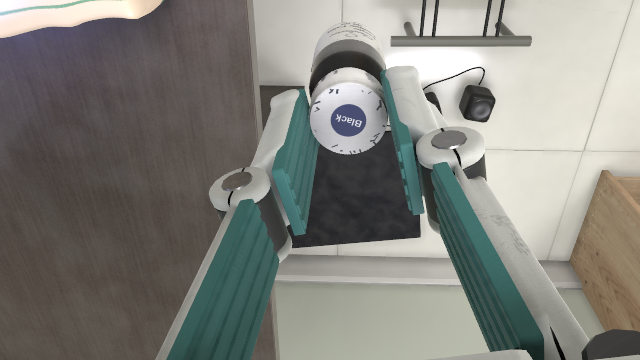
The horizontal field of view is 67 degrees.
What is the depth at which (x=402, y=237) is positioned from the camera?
4.450ft

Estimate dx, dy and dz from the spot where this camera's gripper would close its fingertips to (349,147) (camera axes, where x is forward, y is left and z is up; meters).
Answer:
(0.010, -0.001, -0.006)

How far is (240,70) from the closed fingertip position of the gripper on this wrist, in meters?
0.188

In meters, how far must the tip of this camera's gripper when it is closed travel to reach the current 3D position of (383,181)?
1.098

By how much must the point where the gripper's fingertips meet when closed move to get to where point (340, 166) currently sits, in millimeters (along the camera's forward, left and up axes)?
(1068, -42, 17)

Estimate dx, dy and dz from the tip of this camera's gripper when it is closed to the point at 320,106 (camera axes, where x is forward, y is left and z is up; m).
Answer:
(0.002, 0.010, 0.008)

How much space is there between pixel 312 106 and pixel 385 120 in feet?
0.087

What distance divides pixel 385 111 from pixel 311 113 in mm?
26

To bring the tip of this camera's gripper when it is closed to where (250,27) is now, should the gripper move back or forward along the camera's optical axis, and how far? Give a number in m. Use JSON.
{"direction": "forward", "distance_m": 0.157}

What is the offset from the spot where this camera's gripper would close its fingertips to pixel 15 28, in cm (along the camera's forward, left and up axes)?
(9.1, 17.4, 6.4)

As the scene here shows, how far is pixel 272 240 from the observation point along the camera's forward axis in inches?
5.35

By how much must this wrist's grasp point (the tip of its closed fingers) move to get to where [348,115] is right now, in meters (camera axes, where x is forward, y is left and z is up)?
(0.003, 0.000, 0.005)

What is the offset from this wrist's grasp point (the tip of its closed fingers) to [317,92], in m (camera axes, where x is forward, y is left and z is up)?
(0.003, 0.011, 0.014)

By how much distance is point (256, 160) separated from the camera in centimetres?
14.3

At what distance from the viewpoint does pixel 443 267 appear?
4.504 feet

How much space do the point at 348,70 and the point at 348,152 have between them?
0.099 feet

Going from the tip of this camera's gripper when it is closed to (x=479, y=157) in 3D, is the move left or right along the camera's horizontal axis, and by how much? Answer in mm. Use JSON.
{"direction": "right", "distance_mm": 29}

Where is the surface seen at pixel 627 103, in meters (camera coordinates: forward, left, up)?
(1.130, -0.713, 0.177)

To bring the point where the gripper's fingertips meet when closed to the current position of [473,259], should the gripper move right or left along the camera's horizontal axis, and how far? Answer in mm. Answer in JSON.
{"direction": "right", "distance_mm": 19}

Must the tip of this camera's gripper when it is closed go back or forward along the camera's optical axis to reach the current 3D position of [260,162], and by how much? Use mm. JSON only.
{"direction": "back", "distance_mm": 30}
